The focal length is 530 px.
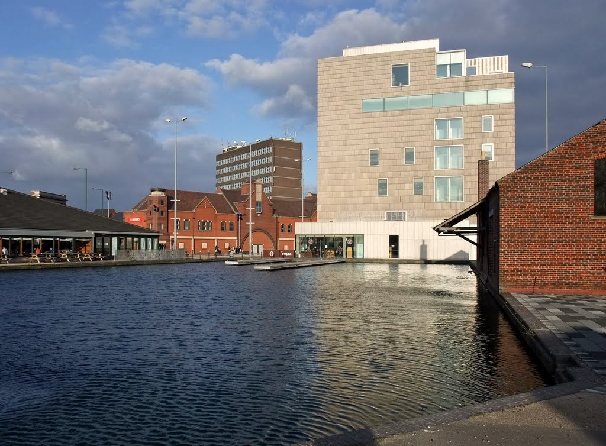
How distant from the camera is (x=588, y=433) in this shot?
5.31 m

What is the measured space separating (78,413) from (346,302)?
1289cm

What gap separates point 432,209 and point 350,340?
47.4 meters

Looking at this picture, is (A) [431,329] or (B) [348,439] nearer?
(B) [348,439]

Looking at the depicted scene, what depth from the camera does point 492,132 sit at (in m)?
55.2

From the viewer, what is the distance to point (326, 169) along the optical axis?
6147 centimetres

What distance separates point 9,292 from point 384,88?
46103 millimetres

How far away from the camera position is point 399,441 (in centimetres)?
529

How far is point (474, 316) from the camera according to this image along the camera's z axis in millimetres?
15859

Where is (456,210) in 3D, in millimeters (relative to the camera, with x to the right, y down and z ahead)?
(16346, -1291, 56188)

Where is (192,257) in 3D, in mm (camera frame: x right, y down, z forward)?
(-12625, 3939, 60062)

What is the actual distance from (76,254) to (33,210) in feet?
19.1

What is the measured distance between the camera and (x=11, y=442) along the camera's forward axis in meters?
6.21

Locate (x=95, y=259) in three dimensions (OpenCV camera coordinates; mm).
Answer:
(-18541, 3253, 47188)

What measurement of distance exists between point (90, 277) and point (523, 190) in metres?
24.0

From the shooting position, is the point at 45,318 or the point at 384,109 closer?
the point at 45,318

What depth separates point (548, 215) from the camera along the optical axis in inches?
717

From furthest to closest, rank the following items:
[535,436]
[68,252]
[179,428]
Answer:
[68,252], [179,428], [535,436]

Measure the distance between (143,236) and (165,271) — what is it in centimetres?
1900

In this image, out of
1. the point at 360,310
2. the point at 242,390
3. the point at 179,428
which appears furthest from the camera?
the point at 360,310

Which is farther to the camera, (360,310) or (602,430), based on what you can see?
(360,310)

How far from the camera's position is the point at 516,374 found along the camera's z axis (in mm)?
9008

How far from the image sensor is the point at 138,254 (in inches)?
1982
